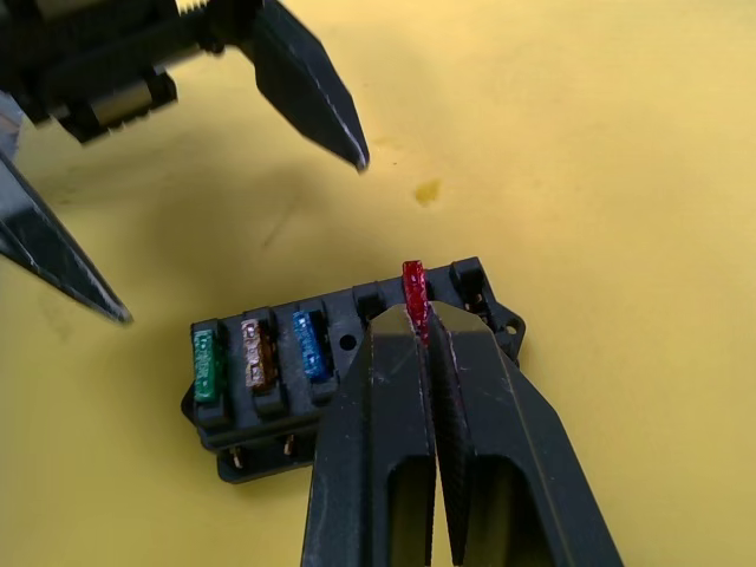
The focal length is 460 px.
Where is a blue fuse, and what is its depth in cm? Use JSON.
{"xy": [313, 360], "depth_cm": 12.2}
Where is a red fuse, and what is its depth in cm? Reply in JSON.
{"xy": [414, 274], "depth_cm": 11.0}
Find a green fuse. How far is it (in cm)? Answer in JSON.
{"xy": [208, 380], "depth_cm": 12.0}
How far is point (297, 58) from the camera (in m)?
0.135
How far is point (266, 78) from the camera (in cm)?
15.2
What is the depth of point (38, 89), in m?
0.129
